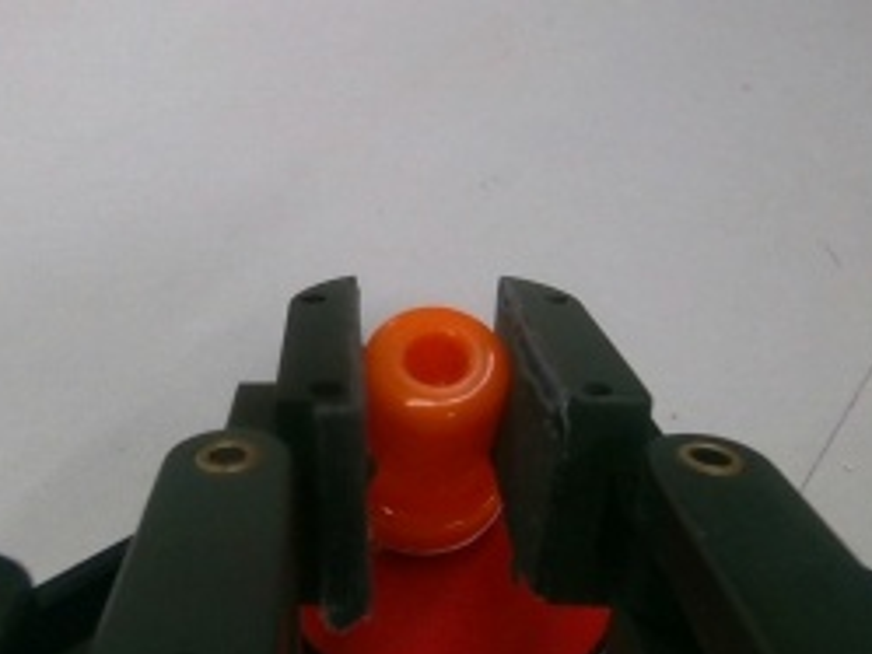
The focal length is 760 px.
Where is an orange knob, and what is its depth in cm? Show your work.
Pixel: (436, 421)
Opposite edges: (437, 309), (437, 550)
Span in pixels = 550 - 309 = 241 px
Physical span ~ 3.2 cm
Distance from the camera = focal length * physical span / span in pixels = 760 * 3.2 / 241 = 10.1 cm
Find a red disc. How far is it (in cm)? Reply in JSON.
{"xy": [457, 641], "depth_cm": 10.6}
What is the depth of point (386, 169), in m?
0.17
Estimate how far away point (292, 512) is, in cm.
7.2
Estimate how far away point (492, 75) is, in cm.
18.7
